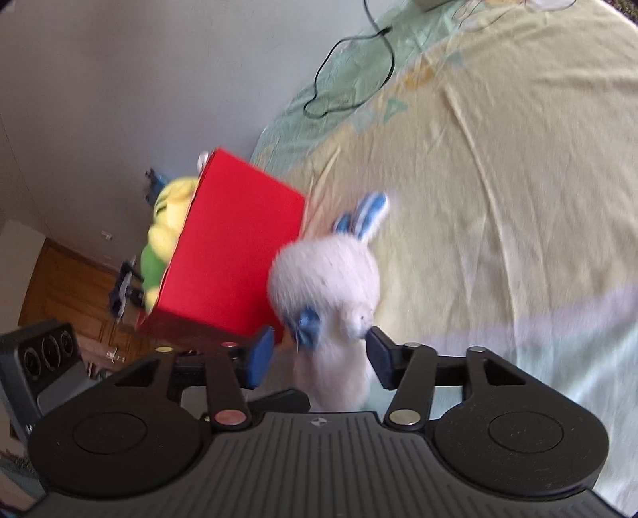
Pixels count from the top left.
Prompt: Looking at this photo, is point (229, 271) or point (507, 214) farther from where the picture was taken?
Response: The farther one is point (229, 271).

Prompt: Looking at this photo, is point (546, 236) or point (506, 99) farther from where the picture was taken?
Response: The farther one is point (506, 99).

Prompt: Looking at this photo, is point (410, 247) or point (392, 94) farther from where the picture was taken?
Response: The farther one is point (392, 94).

Prompt: Can you tell how far point (109, 269) is from the camera? A rough figure will do.
Response: 227 cm, roughly.

Prompt: Work out how far point (506, 99) is from point (392, 94). A rough figure will do.
Response: That's roughly 15 cm.

Prompt: How much distance lies between point (410, 247) and point (109, 269), point to point? A rough figure will do.
Response: Estimated: 291 cm.

